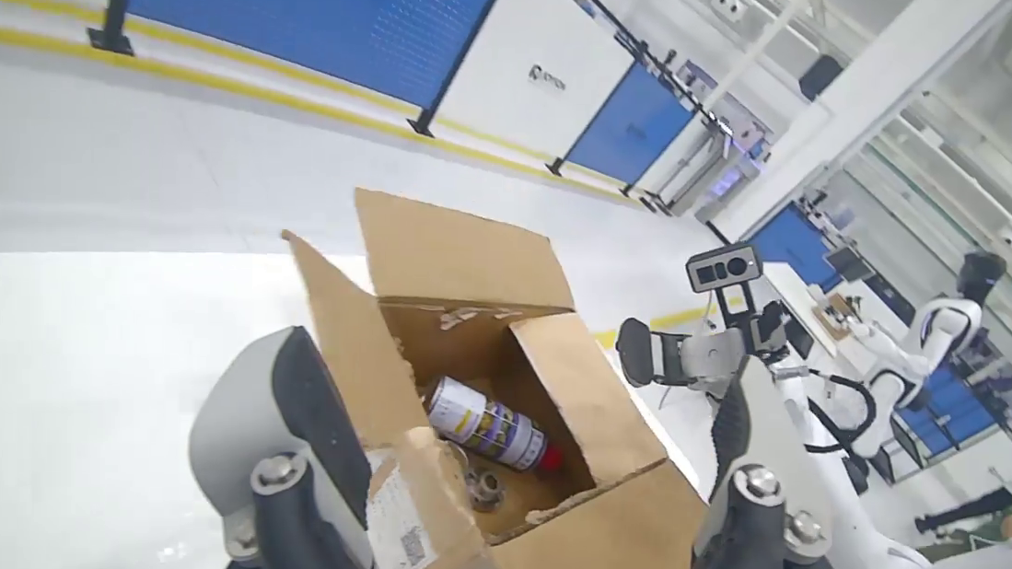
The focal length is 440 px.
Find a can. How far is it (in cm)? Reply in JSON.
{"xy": [482, 425], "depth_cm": 51.7}
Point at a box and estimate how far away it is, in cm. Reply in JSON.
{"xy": [474, 300], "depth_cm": 49.4}
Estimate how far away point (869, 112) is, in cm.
427.6
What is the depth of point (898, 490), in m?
3.676
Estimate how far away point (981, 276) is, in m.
2.001
